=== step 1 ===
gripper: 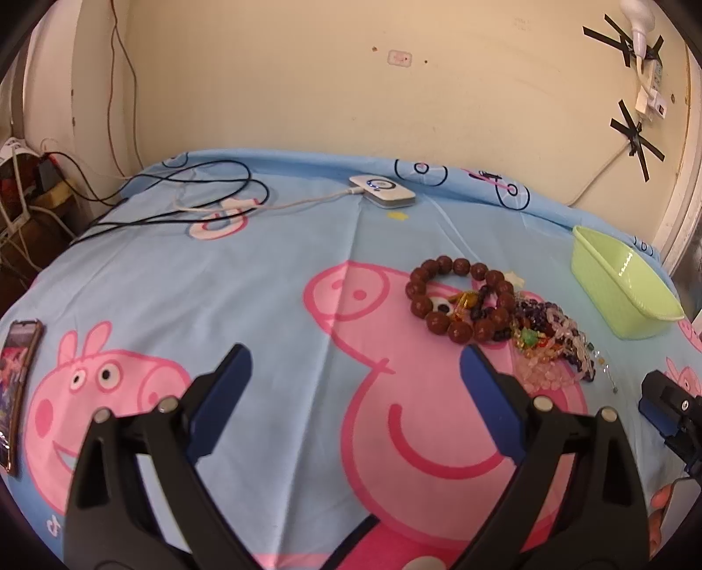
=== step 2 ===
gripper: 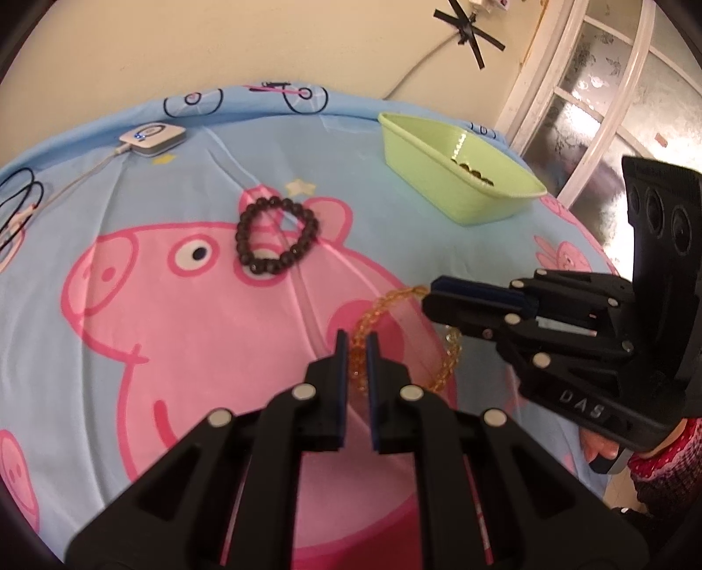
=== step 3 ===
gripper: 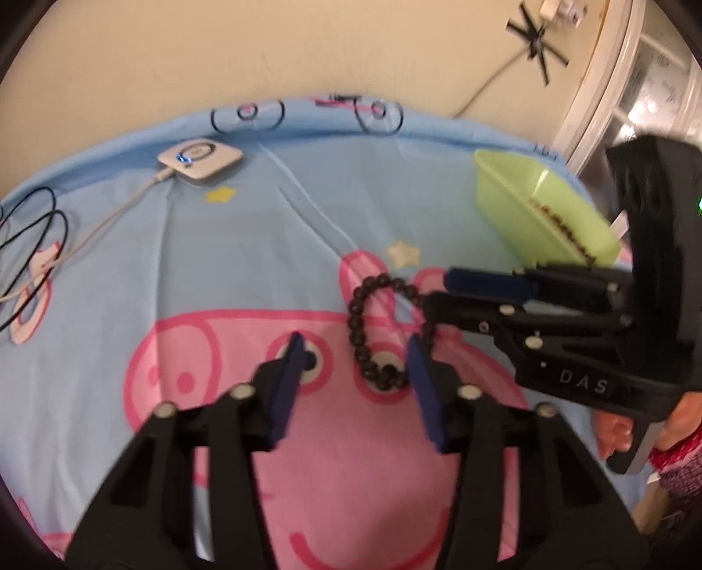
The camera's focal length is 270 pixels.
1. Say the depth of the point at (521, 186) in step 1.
Looks like 14.5 inches.
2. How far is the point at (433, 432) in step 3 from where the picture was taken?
About 2.8 inches.
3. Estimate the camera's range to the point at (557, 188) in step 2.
It's 21.1 inches away.
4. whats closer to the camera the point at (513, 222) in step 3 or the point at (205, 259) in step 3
That's the point at (205, 259) in step 3.
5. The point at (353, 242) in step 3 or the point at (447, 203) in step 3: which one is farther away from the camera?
My answer is the point at (447, 203) in step 3.
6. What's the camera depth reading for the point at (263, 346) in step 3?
Looks like 5.2 inches.
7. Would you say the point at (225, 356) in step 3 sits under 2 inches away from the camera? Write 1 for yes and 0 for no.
0
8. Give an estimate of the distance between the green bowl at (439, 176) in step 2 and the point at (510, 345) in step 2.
I'd say 6.6 inches.
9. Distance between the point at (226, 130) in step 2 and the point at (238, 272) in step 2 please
Looks like 8.8 inches.
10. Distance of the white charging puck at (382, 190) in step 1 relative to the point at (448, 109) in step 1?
I get 7.0 inches.
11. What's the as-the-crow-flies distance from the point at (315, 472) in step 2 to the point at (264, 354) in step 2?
Approximately 2.3 inches.
